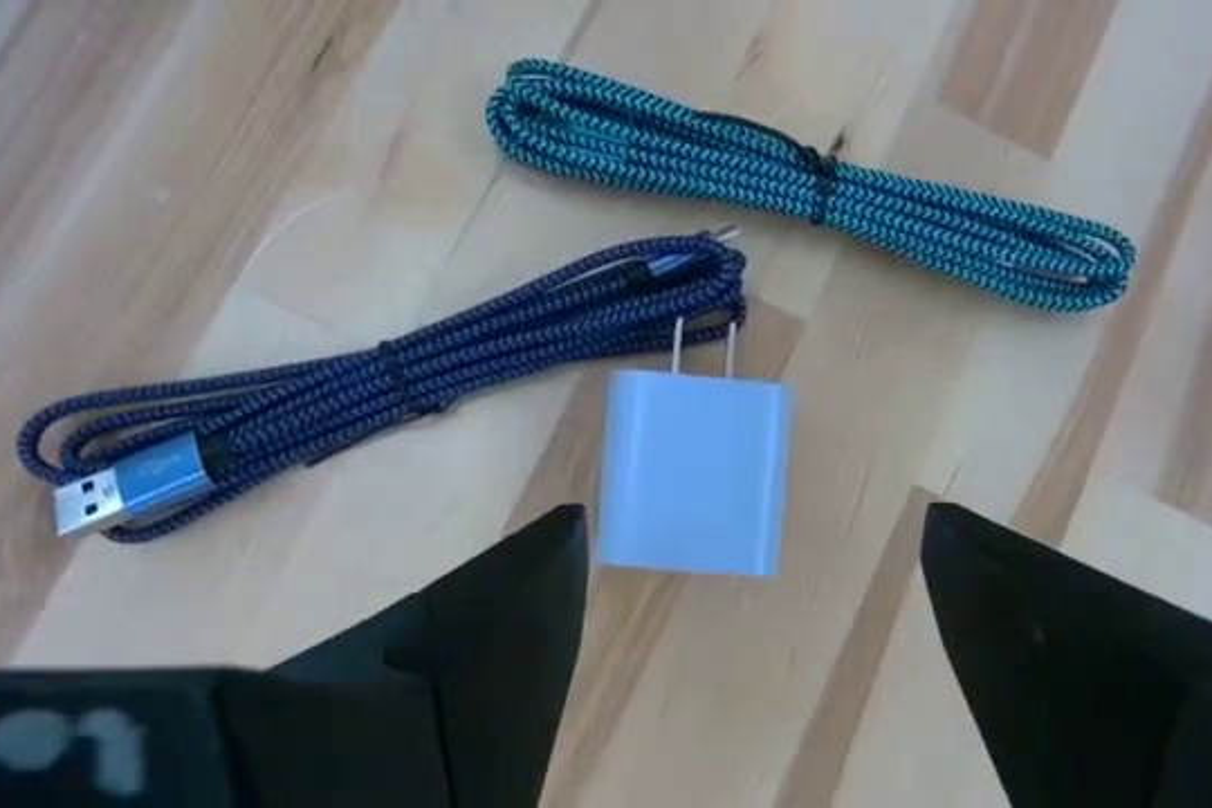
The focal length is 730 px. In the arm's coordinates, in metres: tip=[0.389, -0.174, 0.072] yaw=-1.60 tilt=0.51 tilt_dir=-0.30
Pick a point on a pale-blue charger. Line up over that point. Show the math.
Pale-blue charger: at (692, 470)
Spot straight below the gripper: (706, 530)
Gap right in the image ≈ -0.003 m
Gap up in the image ≈ 0.013 m
Image right, in the arm's axes = (cos(yaw), sin(yaw)) = (cos(-1.60), sin(-1.60)) = (-0.029, -1.000)
Image up, in the arm's axes = (-sin(yaw), cos(yaw)) = (1.000, -0.029)
Move = gap right × image right + gap up × image up = -0.003 × (-0.029, -1.000) + 0.013 × (1.000, -0.029) = (0.013, 0.003) m
New position = tip + move = (0.389, -0.174) + (0.013, 0.003) = (0.402, -0.171) m
Length of the move = √(0.013² + 0.003²) = 0.013 m
Lined up before moving (within 0.02 m)? 0.013 < 0.02, so yes
